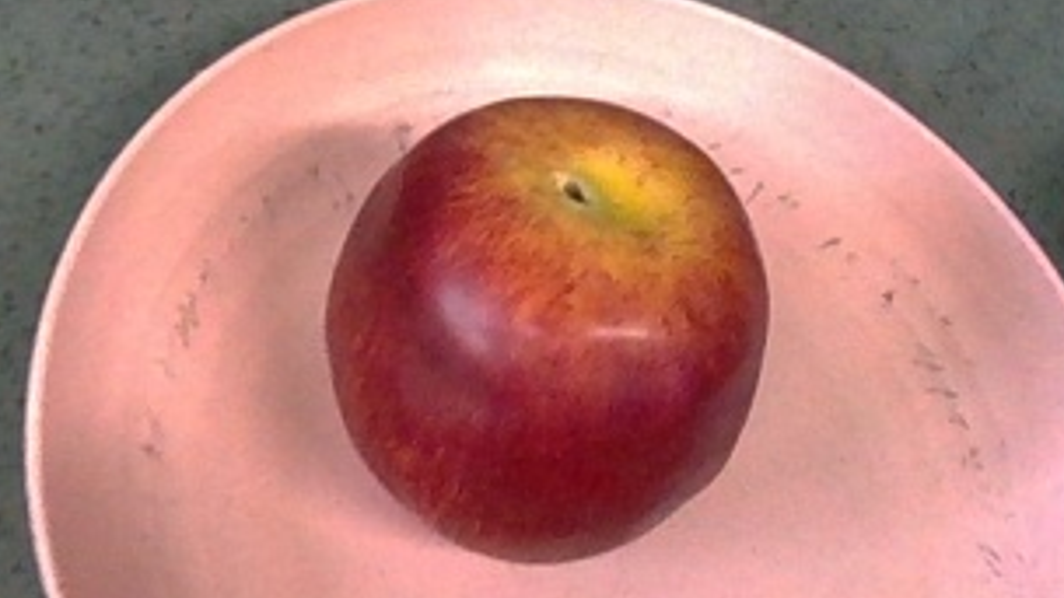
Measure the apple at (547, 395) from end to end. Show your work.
True size: about 8.0 cm
Opposite edges: (547, 99), (547, 561)
Size in the image = 561 - 99 = 462 px
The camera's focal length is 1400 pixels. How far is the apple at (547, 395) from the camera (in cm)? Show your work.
Distance = focal length * true size / size in the image = 1400 * 8.0 / 462 = 24.2 cm
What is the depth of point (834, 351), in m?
0.313
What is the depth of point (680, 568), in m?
0.280
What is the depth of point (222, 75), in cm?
28.3
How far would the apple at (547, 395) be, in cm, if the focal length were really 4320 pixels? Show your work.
Distance = focal length * true size / size in the image = 4320 * 8.0 / 462 = 74.8 cm
